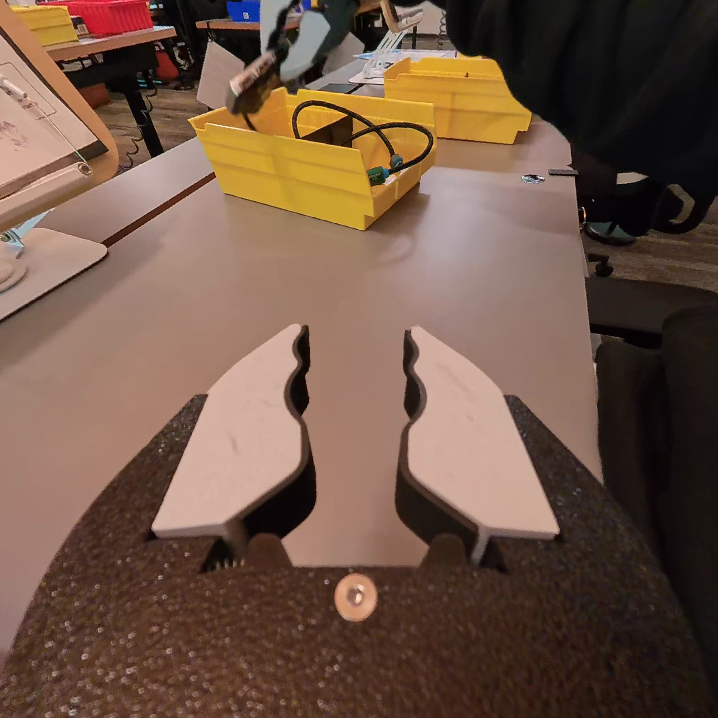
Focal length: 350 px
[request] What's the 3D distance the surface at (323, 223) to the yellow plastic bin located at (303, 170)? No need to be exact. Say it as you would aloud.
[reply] Three inches
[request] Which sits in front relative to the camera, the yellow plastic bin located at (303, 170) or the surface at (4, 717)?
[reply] The surface at (4, 717)
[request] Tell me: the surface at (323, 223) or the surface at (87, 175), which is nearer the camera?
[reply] The surface at (87, 175)
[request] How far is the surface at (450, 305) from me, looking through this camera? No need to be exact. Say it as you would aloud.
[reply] Fourteen inches
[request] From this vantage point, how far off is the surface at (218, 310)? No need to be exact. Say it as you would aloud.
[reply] Fifteen inches
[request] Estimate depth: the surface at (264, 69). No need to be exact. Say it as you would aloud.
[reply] Fifteen inches
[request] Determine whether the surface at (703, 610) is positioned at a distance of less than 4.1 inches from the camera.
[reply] Nope
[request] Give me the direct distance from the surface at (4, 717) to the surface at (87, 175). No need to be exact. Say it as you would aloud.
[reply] Nineteen inches
